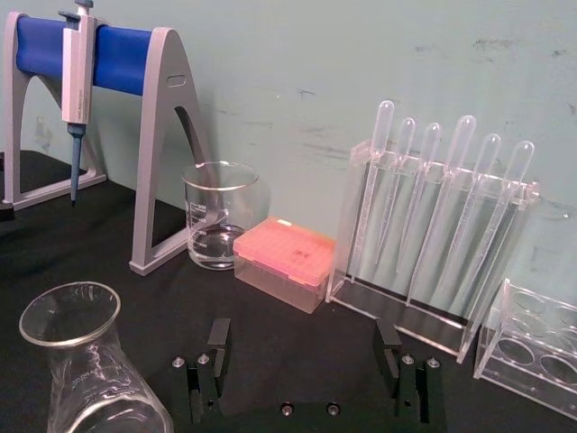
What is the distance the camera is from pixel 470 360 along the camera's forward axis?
35.4cm

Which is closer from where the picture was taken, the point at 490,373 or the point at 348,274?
the point at 490,373

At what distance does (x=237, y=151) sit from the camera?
1.600 feet

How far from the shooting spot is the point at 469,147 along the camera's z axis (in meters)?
0.338

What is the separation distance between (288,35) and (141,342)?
354 millimetres

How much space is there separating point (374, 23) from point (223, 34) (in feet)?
0.617

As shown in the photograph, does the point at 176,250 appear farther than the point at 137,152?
No

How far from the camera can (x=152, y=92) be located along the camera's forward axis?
372 mm

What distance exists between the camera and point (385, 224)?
412 mm

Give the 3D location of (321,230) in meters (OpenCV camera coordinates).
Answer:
(0.046, 0.018, 0.466)

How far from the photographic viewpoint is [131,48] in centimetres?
38.8

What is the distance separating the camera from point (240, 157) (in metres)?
0.489

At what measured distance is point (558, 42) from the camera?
278mm

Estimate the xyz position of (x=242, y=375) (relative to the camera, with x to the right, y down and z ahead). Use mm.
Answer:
(-39, 144, 321)

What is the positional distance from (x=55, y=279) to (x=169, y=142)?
246 millimetres

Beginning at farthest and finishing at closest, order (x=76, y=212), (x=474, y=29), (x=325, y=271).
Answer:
(x=76, y=212) > (x=325, y=271) > (x=474, y=29)

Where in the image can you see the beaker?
(219,216)

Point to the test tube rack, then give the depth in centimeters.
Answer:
(433, 235), 38.6 centimeters

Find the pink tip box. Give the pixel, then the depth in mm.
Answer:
(284, 262), 395 mm

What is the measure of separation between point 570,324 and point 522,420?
0.338 ft
